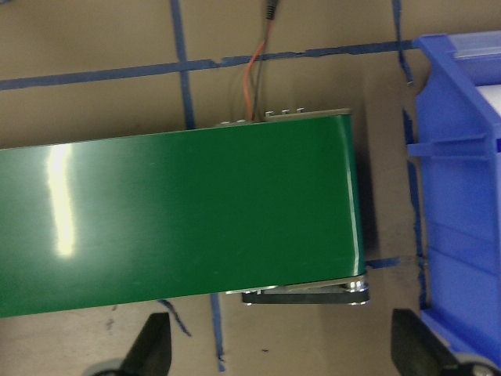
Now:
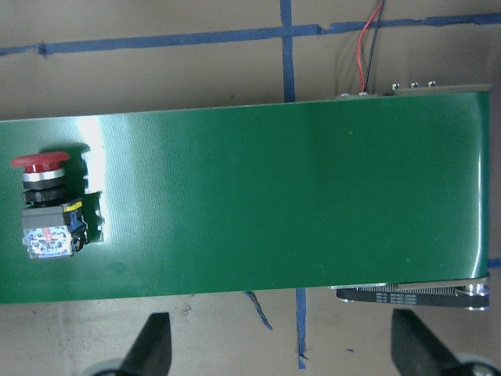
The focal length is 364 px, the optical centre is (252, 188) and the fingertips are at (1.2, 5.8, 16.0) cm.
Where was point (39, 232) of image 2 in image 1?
out of view
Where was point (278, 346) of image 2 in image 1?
[198, 351]
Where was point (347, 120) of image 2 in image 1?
[226, 144]
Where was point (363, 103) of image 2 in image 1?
[238, 129]
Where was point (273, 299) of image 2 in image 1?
[190, 307]
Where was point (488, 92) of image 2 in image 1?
[349, 115]
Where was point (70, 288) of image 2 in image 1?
out of view
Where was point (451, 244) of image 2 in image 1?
[331, 247]
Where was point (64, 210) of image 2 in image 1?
out of view
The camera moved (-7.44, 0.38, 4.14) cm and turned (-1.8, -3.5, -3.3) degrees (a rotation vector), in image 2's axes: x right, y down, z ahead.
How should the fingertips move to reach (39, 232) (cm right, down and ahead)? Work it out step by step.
In image 1: out of view, so can't triangulate
Estimated depth ≈ 27.4 cm
Right of the camera = (x - centre x) · depth / focal length = (39 - 252) · 27.4 / 364 = -16.0 cm
Down from the camera = (y - centre y) · depth / focal length = (232 - 188) · 27.4 / 364 = 3.3 cm
From the fingertips = (right, down, depth) - fingertips = (-16.0, 3.3, 27.4) - (1.2, 5.8, 16.0) = (-17.2, -2.5, 11.4) cm
Between the fingers? no
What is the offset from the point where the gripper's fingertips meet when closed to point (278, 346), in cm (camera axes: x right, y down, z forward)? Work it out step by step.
In image 1: (198, 351)
Lens distortion: small
Corrected for the turn = (198, 351) rotated by (1.8, 3.5, 3.3) degrees = (212, 334)
Disparity in x = 212 - 278 = -66 px
Pixels from centre = 212 - 252 = -40 px
Depth = (focal length · move right - pixels from centre · move ahead) / disparity = (364 · (-7.44) - (-40) · 4.14) / (-66) = (-2708.16 - (-165.6)) / (-66) = -2542.56 / (-66) = 38.5 cm
Right of the camera = (x - centre x) · depth / focal length = (278 - 252) · 38.5 / 364 = 2.8 cm
Down from the camera = (y - centre y) · depth / focal length = (346 - 188) · 38.5 / 364 = 16.7 cm
From the fingertips = (right, down, depth) - fingertips = (2.8, 16.7, 38.5) - (1.2, 5.8, 16.0) = (1.6, 10.9, 22.5) cm
Between the fingers? no
